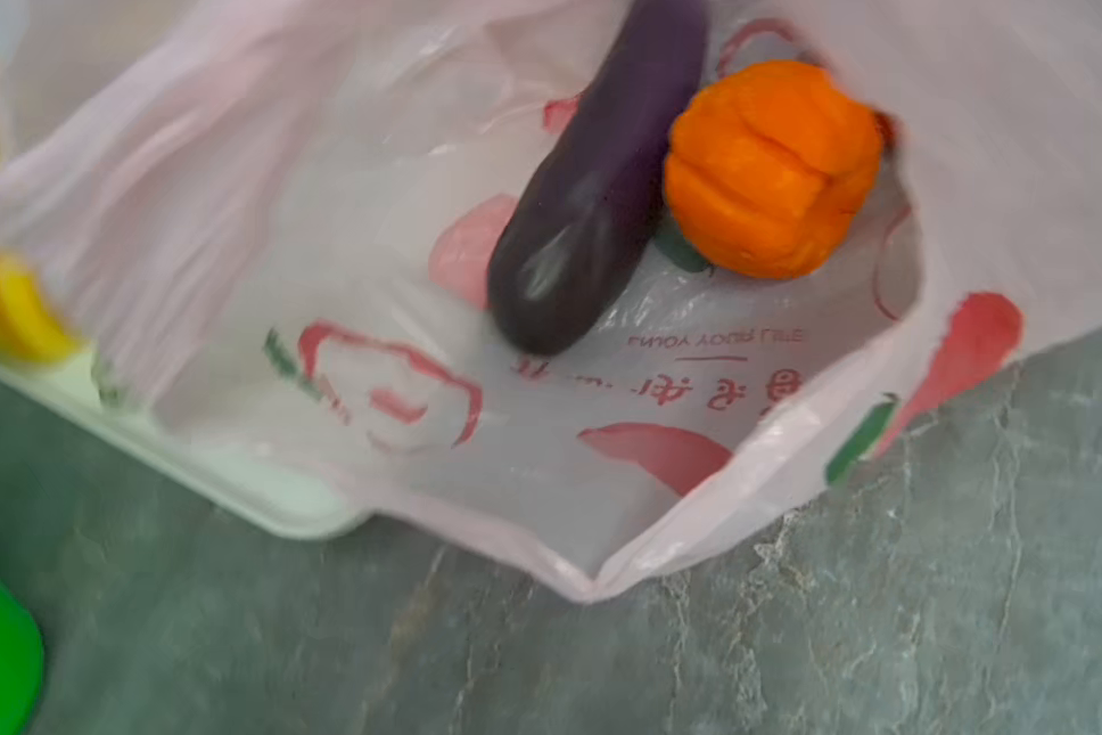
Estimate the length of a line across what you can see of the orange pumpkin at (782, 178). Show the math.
True size ≈ 6.7 cm
Endpoints: (693, 104), (847, 232)
Apparent size = √((847 - 693)² + (232 - 104)²) = 200 px
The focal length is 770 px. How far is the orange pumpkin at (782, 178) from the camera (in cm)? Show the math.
Distance = focal length × true size / apparent size = 770 × 6.7 / 200 = 25.8 cm
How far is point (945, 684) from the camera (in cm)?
21.9
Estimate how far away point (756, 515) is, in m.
0.174
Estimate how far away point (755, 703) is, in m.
0.228
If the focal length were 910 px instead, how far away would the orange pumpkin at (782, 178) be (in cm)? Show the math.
Distance = focal length × true size / apparent size = 910 × 6.7 / 200 = 30.5 cm
